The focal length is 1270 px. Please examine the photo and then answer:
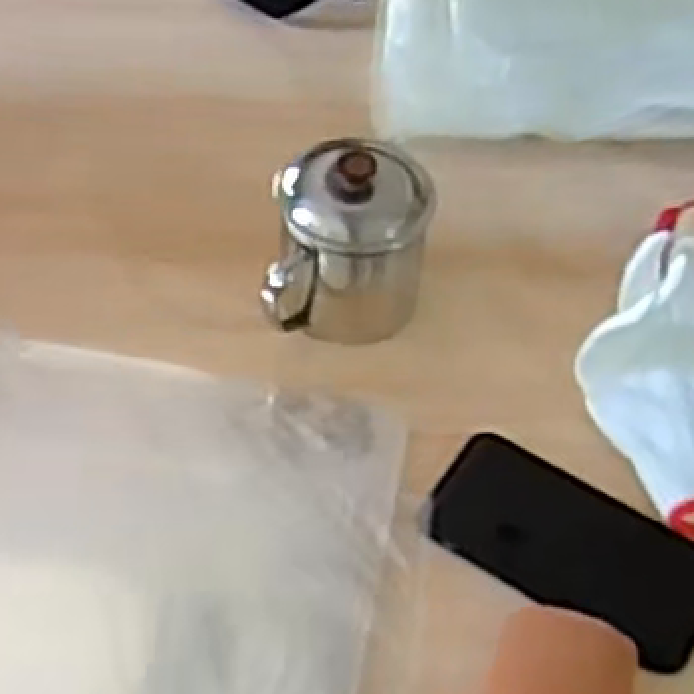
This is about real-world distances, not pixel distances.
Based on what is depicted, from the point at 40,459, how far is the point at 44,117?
1.040ft

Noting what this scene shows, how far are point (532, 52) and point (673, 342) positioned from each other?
212 millimetres

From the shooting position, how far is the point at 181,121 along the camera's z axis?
898 millimetres

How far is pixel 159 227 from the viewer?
83.5 cm

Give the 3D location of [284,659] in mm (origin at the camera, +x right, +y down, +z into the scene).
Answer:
(-32, 154, 639)

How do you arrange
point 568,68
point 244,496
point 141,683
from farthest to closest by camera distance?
point 568,68
point 244,496
point 141,683

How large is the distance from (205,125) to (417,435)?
0.977 ft

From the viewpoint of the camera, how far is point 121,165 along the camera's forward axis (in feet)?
2.894

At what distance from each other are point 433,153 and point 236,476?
0.310 metres

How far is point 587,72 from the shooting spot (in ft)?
2.750

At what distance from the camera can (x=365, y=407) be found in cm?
74.7

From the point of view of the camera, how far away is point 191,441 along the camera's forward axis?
70.4cm

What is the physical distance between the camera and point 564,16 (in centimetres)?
82.6

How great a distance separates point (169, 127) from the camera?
89.6cm

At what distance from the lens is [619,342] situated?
2.448ft

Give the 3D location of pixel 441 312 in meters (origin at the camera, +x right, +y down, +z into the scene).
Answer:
(0.058, -0.022, 0.808)

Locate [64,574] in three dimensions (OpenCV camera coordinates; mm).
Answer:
(-146, 117, 651)

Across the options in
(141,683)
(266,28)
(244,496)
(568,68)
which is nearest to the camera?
(141,683)

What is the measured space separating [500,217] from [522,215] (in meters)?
0.015

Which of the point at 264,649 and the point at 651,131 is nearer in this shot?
the point at 264,649

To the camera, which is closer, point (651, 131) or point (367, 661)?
point (367, 661)

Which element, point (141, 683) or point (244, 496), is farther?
point (244, 496)

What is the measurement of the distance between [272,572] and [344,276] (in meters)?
0.179
